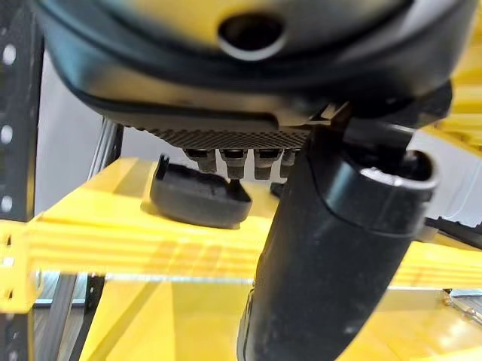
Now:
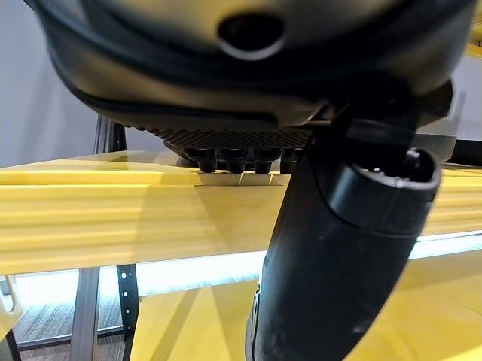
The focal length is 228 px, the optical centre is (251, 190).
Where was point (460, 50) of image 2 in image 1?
on the gripper
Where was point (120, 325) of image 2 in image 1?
[84, 301]
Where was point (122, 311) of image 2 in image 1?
[87, 290]
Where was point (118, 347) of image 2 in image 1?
[76, 321]
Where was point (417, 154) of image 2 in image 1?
on the gripper
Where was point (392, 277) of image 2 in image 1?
on the gripper
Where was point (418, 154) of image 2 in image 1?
on the gripper
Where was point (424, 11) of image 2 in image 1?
on the gripper
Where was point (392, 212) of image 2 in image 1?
on the gripper
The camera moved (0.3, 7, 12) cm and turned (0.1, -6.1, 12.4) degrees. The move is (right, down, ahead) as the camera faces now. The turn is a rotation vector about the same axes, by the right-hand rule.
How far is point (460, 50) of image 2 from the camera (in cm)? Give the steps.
In image 1: it moves with the camera, so can't triangulate
Depth ≈ 5.0 cm
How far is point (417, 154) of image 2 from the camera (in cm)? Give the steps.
In image 1: it moves with the camera, so can't triangulate
Depth ≈ 6.1 cm
